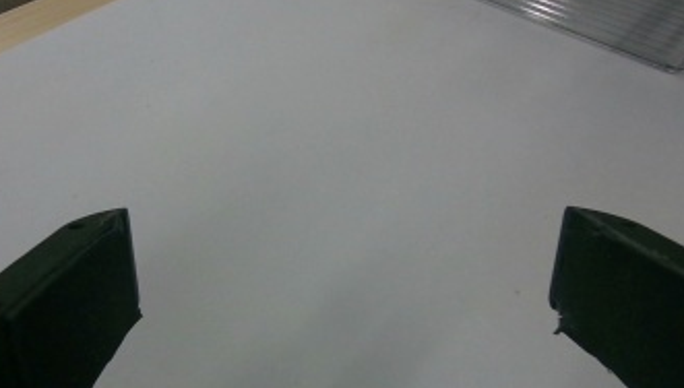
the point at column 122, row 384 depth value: 171mm.
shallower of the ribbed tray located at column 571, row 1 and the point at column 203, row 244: The point at column 203, row 244.
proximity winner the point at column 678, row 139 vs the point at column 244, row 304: The point at column 244, row 304.
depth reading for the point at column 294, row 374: 179mm.
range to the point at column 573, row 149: 267mm.
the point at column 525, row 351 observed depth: 192mm.
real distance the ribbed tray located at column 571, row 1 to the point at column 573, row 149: 167mm.
